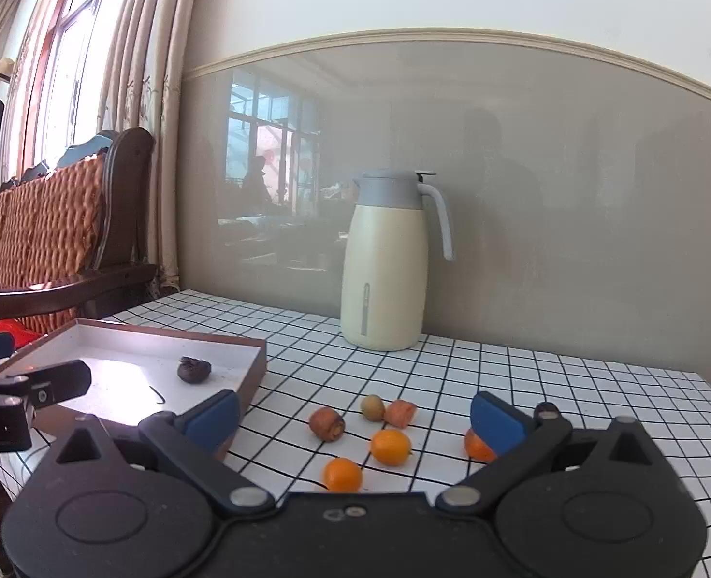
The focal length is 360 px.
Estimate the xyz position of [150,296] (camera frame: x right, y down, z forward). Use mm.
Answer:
(-517, 12, 804)

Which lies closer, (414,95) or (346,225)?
(414,95)

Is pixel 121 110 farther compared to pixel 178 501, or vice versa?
pixel 121 110

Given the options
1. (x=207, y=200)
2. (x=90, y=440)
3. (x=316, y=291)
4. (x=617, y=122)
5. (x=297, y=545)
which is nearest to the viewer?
(x=297, y=545)

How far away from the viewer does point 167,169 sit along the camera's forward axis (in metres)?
0.75

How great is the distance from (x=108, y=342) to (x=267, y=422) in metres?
0.30

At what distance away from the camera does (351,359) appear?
51.2 centimetres

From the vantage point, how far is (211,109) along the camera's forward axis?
2.378 feet

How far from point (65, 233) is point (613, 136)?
3.978ft

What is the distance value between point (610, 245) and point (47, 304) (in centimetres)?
101.4

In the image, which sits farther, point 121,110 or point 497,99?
point 121,110

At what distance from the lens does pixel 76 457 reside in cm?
5.9

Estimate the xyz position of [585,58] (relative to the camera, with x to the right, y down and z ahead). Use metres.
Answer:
(0.405, -0.418, 0.443)

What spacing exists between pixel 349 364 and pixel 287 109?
516 millimetres

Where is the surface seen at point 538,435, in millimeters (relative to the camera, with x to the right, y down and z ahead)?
(44, 35, 74)

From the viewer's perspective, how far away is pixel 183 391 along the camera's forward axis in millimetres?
382

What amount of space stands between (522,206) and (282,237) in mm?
463

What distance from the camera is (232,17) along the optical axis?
0.67m

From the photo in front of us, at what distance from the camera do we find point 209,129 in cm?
73.7

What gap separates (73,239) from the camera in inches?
26.48

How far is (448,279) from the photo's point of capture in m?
0.62

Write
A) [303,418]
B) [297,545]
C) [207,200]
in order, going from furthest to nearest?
[207,200], [303,418], [297,545]

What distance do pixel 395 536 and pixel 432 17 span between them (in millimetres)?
750
